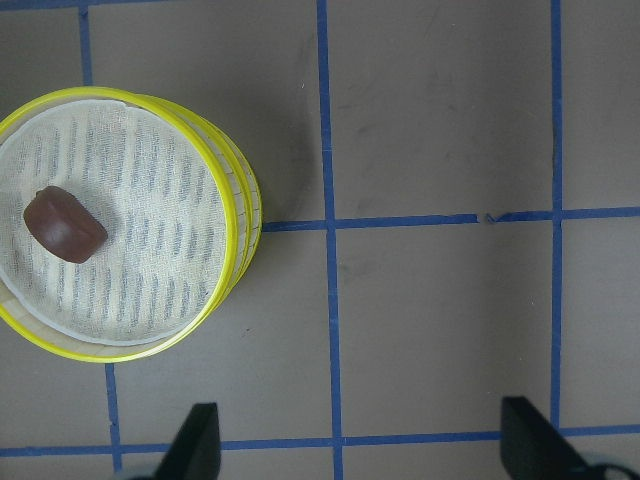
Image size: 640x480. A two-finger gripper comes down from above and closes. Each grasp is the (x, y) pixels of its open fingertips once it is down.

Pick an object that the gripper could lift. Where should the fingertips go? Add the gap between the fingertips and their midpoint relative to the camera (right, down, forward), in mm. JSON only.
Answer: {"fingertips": [[42, 254], [107, 188]], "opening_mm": 83, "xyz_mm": [-211, -12, 387]}

